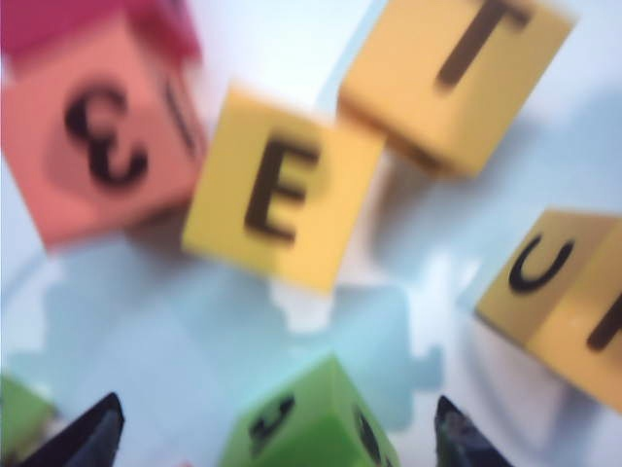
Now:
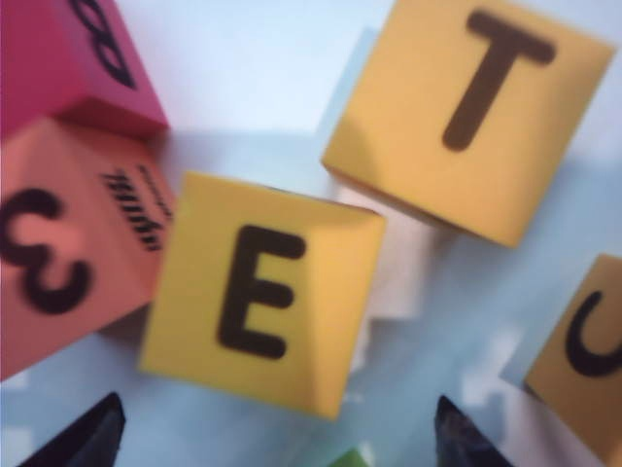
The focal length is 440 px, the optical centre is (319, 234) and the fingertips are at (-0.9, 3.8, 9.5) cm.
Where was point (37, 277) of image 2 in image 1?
[101, 157]
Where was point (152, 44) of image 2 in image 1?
out of view
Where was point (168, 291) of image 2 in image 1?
[210, 179]
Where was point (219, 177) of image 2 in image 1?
[257, 91]
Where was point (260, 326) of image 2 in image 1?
[279, 212]
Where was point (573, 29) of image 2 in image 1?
[544, 6]
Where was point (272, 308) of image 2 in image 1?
[289, 199]
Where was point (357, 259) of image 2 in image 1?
[359, 167]
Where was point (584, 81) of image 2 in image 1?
[546, 47]
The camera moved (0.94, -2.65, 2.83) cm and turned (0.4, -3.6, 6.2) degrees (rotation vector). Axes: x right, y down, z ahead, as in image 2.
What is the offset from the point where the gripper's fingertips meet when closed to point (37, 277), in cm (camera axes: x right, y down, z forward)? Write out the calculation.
Same point in image 1: (101, 157)
Lens distortion: small
With the camera's turn undone = (101, 157) rotated by (-0.4, 3.6, -6.2) degrees = (128, 184)
Disparity in y = 184 − 277 = -93 px
Pixels from centre = 184 − 234 = -50 px
Depth = (focal length × move down − pixels from centre × move ahead) / disparity = (440 × (-2.65) − (-50) × 2.83) / (-93) = (-1166 − (-141.5)) / (-93) = -1024.5 / (-93) = 11.0 cm
Right of the camera = (x − centre x) × depth / focal length = (37 − 319) × 11.0 / 440 = -7.0 cm
Down from the camera = (y − centre y) × depth / focal length = (277 − 234) × 11.0 / 440 = 1.1 cm
Offset = (right, down, depth) − fingertips = (-7.0, 1.1, 11.0) − (-0.9, 3.8, 9.5) = (-6.1, -2.7, 1.5) cm
If I closed now, would that point be between the fingertips? no
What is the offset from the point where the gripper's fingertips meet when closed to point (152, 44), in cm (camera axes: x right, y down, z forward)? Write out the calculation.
Same point in image 1: out of view, so can't triangulate
Depth by eye ≈ 15.3 cm
Right of the camera = (x − centre x) × depth / focal length = (152 − 319) × 15.3 / 440 = -5.8 cm
Down from the camera = (y − centre y) × depth / focal length = (44 − 234) × 15.3 / 440 = -6.6 cm
Offset = (right, down, depth) − fingertips = (-5.8, -6.6, 15.3) − (-0.9, 3.8, 9.5) = (-4.9, -10.4, 5.8) cm
If I closed now, would that point be between the fingertips? no
